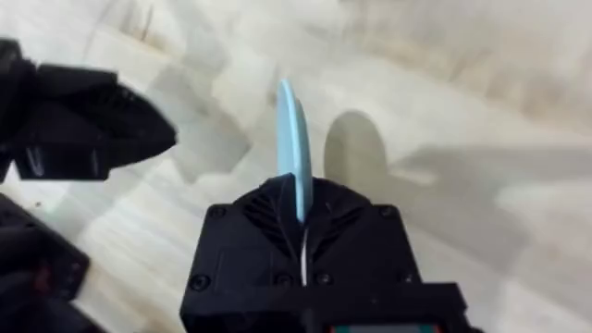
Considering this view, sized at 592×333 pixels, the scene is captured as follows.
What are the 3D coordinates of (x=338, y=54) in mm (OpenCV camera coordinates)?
(40, -114, 359)

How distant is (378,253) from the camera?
0.125m

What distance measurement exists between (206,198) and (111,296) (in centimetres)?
19.5

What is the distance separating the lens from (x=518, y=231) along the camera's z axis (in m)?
0.316

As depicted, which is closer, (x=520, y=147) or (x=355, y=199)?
(x=355, y=199)

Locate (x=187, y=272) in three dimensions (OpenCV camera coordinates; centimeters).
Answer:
(-13.8, 13.6, 41.5)

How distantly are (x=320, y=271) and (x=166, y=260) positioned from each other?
0.363 m

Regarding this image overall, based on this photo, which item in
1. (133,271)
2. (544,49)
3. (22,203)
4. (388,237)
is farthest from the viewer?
(22,203)

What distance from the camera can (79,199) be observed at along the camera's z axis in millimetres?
462

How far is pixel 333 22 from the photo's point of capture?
0.359 m

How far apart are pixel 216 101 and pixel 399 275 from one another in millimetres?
334

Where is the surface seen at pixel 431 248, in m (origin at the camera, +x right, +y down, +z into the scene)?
(0.131, 0.087, 0.338)

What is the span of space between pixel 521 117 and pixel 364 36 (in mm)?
168

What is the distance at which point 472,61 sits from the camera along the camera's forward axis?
32.2 cm

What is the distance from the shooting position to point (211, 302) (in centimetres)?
10.2

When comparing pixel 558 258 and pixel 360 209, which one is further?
pixel 558 258

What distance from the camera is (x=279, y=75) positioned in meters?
0.378

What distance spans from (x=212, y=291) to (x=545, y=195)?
323 millimetres

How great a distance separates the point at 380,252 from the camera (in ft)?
0.413

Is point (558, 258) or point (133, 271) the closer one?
point (558, 258)

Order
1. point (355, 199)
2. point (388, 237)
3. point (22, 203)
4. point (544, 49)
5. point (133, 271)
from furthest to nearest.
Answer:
point (22, 203), point (133, 271), point (544, 49), point (355, 199), point (388, 237)

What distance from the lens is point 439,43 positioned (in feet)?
1.080

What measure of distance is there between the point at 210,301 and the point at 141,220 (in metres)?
0.377
